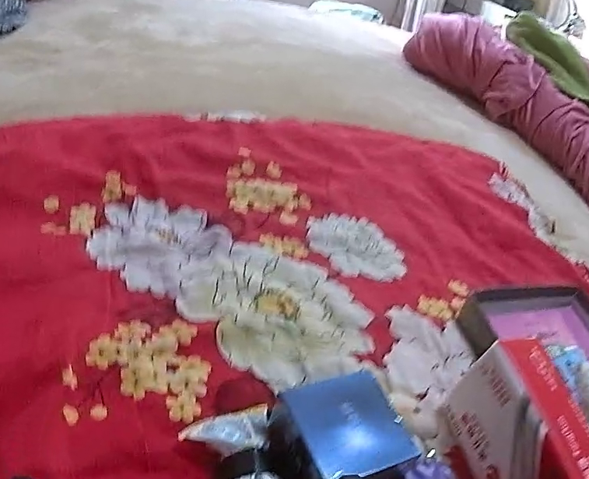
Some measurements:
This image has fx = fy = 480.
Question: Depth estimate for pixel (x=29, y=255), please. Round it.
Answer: 16 inches

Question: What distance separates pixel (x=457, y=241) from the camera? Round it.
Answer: 24 inches

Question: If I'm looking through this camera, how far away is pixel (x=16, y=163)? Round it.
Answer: 19 inches

